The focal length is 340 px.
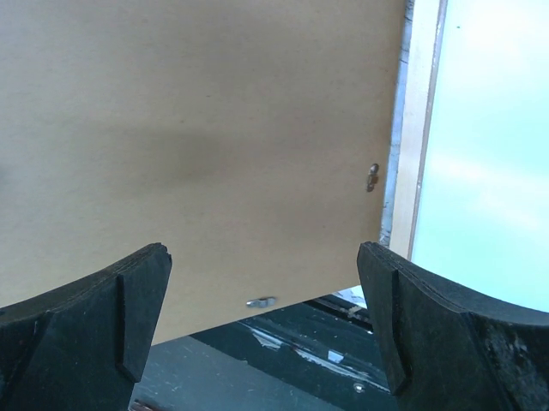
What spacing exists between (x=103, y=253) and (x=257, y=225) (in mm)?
98

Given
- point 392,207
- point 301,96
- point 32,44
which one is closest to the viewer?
point 32,44

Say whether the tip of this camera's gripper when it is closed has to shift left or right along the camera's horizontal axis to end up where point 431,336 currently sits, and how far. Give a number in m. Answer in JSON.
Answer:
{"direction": "right", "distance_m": 0.044}

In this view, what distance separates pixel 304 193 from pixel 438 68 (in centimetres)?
12.6

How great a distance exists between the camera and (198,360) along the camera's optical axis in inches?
17.53

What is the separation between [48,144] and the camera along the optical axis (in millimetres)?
164

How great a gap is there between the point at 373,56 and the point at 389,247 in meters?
0.155

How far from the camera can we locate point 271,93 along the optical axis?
208 millimetres

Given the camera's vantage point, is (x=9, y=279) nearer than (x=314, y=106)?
Yes

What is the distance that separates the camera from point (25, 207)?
0.167m

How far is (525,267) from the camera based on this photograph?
0.259 meters

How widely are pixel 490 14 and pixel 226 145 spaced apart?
185mm

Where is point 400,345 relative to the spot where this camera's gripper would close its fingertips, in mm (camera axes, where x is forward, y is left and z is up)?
(-46, -44, -23)

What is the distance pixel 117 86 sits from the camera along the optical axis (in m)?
0.169

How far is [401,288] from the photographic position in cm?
10.2

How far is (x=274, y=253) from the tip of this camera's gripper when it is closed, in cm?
10.2

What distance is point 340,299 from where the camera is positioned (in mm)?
338

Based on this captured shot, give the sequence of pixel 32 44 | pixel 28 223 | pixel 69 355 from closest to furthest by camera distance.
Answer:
pixel 69 355
pixel 32 44
pixel 28 223

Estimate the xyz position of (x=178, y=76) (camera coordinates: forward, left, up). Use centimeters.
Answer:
(18.0, 5.3, 7.0)

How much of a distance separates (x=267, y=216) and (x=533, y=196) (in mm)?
192

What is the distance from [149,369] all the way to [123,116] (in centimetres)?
44.7

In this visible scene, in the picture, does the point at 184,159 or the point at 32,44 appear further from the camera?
the point at 184,159

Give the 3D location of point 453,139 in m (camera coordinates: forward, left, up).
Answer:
(0.243, -0.128, 0.050)

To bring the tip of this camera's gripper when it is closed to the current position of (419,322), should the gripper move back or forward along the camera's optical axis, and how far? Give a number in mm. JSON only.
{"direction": "back", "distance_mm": 60}

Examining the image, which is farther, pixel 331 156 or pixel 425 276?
pixel 331 156

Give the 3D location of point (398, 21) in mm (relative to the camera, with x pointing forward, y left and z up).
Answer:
(228, -83, 127)

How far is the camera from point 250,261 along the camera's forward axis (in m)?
0.242
